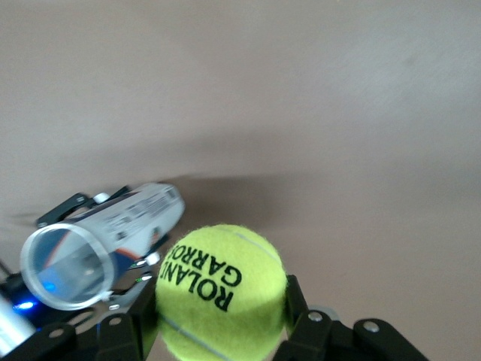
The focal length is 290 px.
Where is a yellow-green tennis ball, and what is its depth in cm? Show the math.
Position in the image: (221, 289)
Opposite edges: (156, 292), (284, 292)
Apparent span = 284 - 156 = 128 px
Real span ~ 5.9 cm
Depth = focal length * real span / apparent span = 290 * 5.9 / 128 = 13.4 cm
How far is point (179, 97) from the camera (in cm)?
40.4
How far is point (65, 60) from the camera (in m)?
0.420
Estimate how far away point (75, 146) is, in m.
0.452
